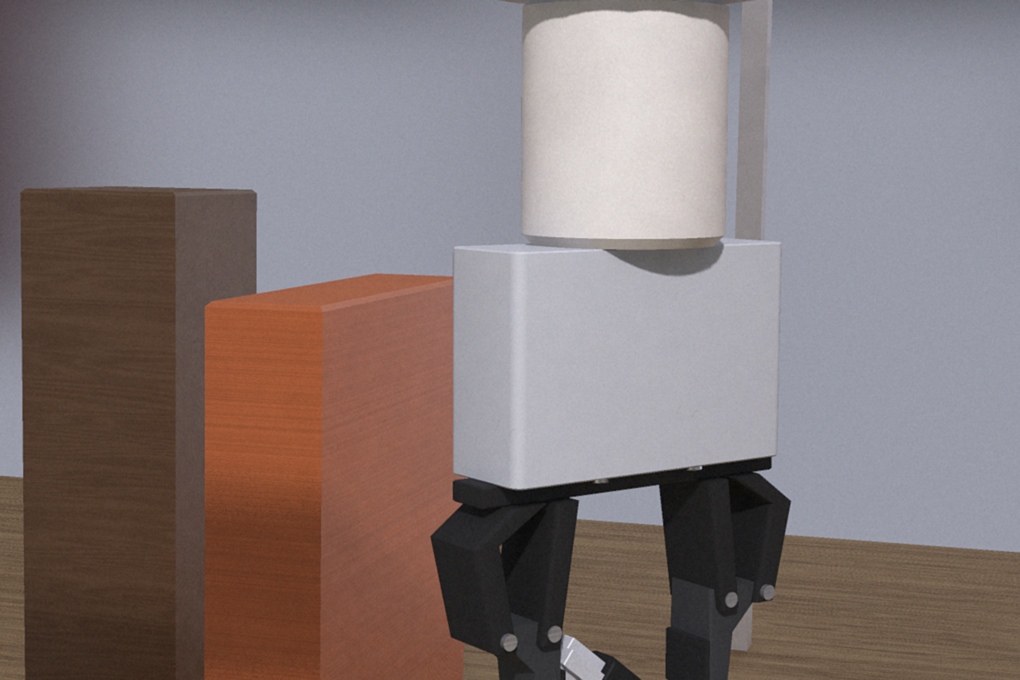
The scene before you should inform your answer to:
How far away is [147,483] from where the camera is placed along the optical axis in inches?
73.85

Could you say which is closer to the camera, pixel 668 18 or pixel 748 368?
pixel 668 18

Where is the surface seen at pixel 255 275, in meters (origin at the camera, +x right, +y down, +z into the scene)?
(-0.288, -0.072, 2.036)

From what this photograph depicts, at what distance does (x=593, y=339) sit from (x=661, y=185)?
0.148ft

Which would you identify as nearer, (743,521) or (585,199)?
(585,199)

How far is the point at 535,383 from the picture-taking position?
473 millimetres

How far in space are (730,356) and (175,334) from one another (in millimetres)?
1398

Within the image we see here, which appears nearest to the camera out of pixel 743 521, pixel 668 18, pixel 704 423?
pixel 668 18

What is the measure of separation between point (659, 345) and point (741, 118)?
3.00m

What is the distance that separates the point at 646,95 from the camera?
47.4cm

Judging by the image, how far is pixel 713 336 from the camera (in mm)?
508

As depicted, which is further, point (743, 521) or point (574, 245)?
point (743, 521)

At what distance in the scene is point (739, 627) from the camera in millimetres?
3534

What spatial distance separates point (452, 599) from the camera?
48.9 cm

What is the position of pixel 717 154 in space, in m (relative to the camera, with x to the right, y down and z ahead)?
(0.056, -0.051, 0.489)

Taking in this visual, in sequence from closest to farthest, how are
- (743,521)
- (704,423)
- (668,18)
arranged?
1. (668,18)
2. (704,423)
3. (743,521)

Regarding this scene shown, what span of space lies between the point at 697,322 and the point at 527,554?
80 mm

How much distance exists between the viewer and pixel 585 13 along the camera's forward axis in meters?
0.47

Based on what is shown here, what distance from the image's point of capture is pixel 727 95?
0.49m

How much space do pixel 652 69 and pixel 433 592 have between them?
123.5cm

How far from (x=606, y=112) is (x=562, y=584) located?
12.8 cm

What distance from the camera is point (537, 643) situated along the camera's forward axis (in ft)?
1.60

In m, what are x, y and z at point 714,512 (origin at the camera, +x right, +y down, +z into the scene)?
(0.059, 0.050, 0.520)
